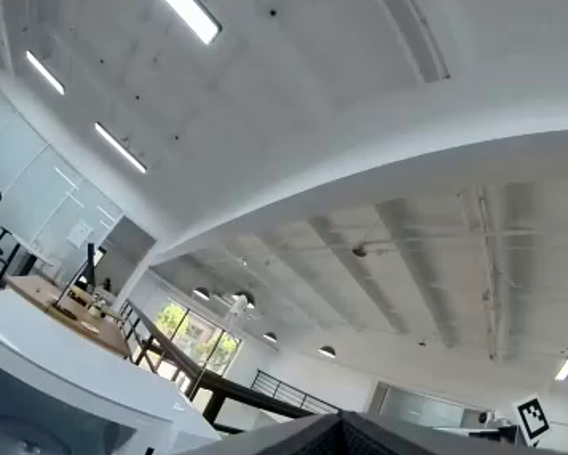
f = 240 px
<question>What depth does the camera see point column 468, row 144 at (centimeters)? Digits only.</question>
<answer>77.6</answer>
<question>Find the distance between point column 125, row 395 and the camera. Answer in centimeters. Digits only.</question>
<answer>29.9</answer>
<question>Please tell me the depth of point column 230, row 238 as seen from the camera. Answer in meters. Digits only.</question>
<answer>2.520</answer>
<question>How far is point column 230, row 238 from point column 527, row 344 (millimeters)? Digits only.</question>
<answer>5568</answer>
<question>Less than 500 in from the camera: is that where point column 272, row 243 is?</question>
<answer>Yes</answer>
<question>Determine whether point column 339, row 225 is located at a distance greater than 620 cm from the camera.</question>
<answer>No</answer>
